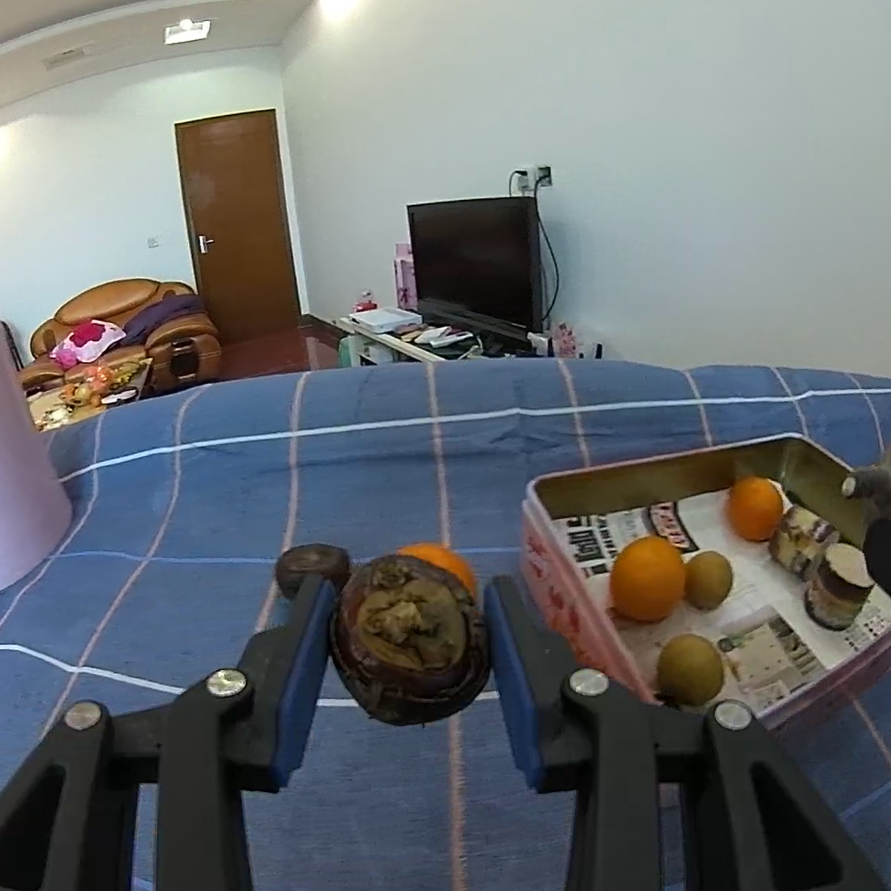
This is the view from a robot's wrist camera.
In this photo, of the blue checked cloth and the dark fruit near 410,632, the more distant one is the blue checked cloth.
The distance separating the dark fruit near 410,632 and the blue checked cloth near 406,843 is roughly 9.0 cm.
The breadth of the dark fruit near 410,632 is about 3.5 cm.
